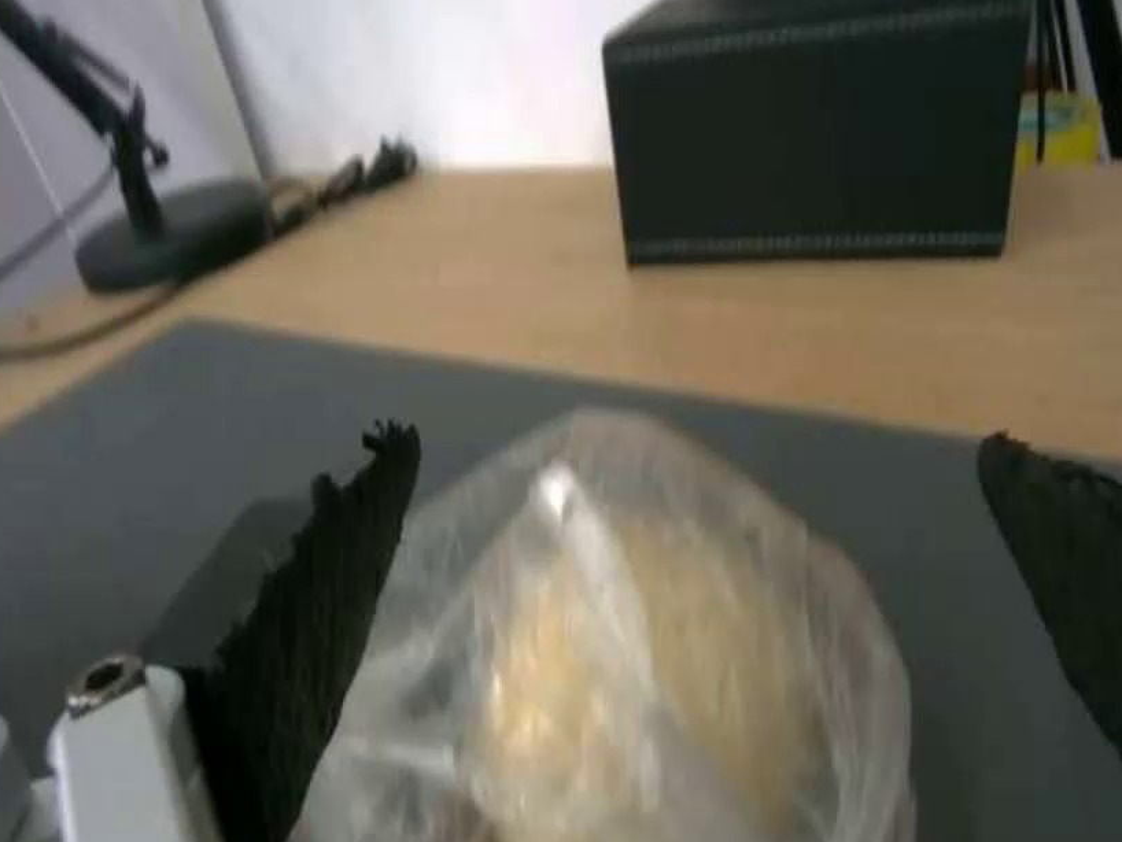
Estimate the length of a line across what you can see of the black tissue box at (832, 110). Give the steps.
Actual span ~ 19.5 cm
Opposite edges: (610, 115), (1018, 106)
Span in the image = sqrt((1018 - 610)**2 + (115 - 106)**2) = 408 px
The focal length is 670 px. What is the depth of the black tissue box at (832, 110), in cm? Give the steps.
Depth = focal length * actual span / span in the image = 670 * 19.5 / 408 = 32.0 cm
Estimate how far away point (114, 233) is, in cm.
54.4
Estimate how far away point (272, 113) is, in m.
0.674
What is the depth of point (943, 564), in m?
0.220
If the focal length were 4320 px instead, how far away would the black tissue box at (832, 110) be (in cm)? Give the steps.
Depth = focal length * actual span / span in the image = 4320 * 19.5 / 408 = 206.5 cm
